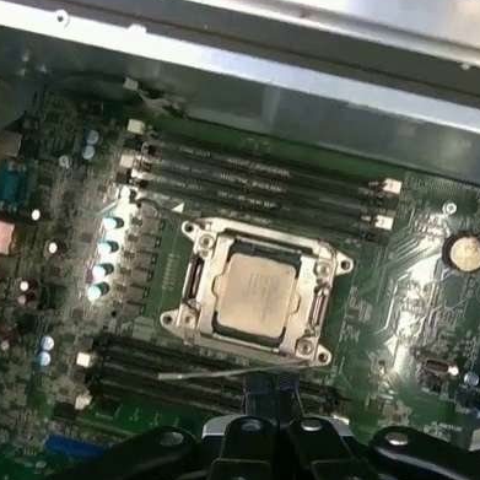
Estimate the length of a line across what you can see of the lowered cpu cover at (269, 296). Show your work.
Actual size ≈ 8.4 cm
Opposite edges: (186, 276), (327, 310)
Size in pixels = √((327 - 186)² + (310 - 276)²) = 145 px
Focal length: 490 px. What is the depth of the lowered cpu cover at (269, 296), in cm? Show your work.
Distance from the camera = focal length × actual size / size in pixels = 490 × 8.4 / 145 = 28.4 cm
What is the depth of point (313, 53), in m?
0.138
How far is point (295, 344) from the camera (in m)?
0.281
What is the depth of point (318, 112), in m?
0.205
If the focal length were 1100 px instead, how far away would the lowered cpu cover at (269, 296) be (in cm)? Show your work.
Distance from the camera = focal length × actual size / size in pixels = 1100 × 8.4 / 145 = 63.7 cm
